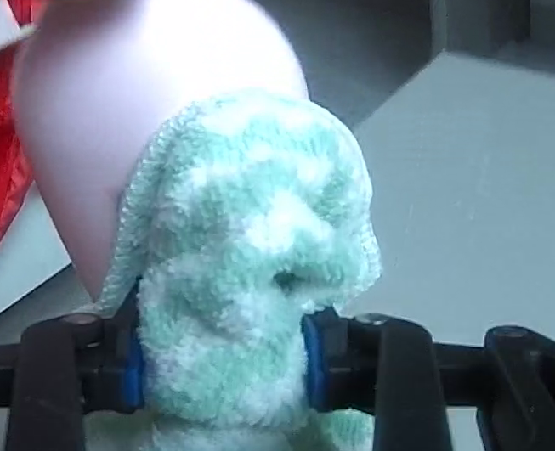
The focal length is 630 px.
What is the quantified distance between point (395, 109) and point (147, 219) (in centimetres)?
31.7

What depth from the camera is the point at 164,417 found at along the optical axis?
10.6 centimetres

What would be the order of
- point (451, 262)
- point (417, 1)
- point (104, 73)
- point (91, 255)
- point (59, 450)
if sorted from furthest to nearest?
1. point (417, 1)
2. point (451, 262)
3. point (91, 255)
4. point (104, 73)
5. point (59, 450)

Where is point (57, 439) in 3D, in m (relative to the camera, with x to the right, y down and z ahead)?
(-0.024, 0.025, 0.066)

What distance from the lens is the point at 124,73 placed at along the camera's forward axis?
0.427 ft

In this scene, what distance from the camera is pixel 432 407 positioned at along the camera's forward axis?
7.5cm

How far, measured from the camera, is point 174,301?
0.106 meters

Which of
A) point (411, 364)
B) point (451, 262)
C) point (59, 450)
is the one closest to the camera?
point (59, 450)

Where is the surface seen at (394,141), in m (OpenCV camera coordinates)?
(0.071, -0.050, 0.375)

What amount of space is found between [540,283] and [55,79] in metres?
0.224

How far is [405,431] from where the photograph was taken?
0.230 feet

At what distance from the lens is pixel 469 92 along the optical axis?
1.349 feet

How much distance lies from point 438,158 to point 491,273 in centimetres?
9.8

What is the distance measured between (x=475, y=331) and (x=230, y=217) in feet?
0.593

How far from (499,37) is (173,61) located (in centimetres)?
156.6

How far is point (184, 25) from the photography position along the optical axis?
0.430 ft

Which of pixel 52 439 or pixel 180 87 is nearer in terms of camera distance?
pixel 52 439

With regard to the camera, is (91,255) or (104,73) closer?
(104,73)

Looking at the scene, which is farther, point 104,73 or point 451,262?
point 451,262

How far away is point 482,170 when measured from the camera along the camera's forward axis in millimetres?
343

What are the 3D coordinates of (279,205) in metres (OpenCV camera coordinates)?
(0.000, -0.003, 0.107)

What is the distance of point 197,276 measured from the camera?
0.103 m

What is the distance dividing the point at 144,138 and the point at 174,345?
0.168ft
